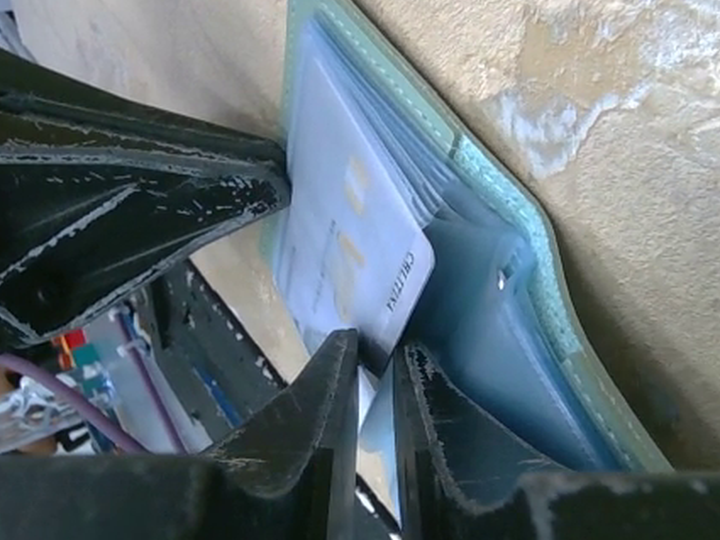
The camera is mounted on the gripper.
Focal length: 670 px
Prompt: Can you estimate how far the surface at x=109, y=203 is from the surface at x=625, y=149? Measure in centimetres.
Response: about 12.2 cm

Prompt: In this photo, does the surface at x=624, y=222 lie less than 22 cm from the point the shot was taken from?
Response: yep

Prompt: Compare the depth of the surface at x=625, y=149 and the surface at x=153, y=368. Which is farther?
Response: the surface at x=153, y=368

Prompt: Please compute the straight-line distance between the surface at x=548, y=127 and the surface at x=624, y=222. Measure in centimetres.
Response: about 1.9 cm

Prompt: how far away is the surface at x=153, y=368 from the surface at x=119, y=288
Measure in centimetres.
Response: about 29.7 cm

